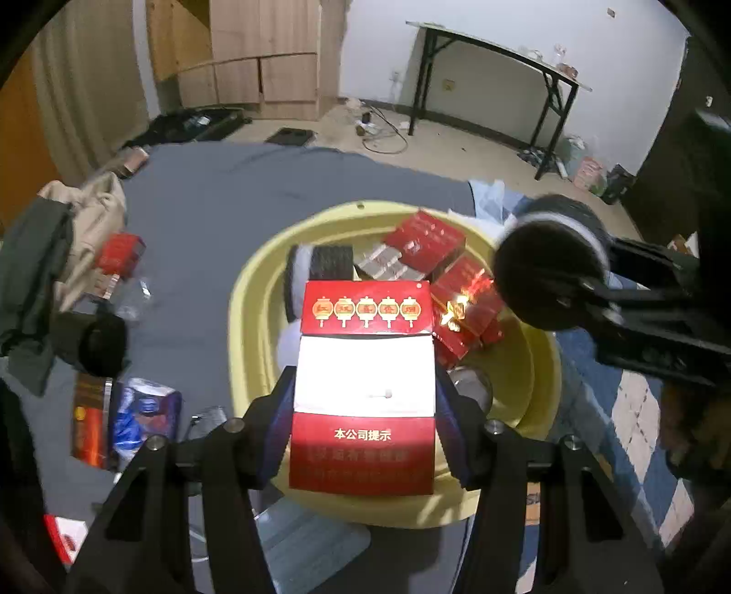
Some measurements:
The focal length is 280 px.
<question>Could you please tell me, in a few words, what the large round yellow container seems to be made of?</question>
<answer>Smooth, hard plastic</answer>
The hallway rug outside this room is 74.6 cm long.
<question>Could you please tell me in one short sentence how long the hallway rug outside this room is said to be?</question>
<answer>The hallway rug is said to be 74.6 cm long.</answer>
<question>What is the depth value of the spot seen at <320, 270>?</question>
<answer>19.2 cm.</answer>
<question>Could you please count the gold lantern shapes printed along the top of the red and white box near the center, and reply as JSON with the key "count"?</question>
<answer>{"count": 5}</answer>
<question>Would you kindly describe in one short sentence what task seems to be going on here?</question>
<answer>Robotic grippers seem to be moving assorted items into or out of a basin.</answer>
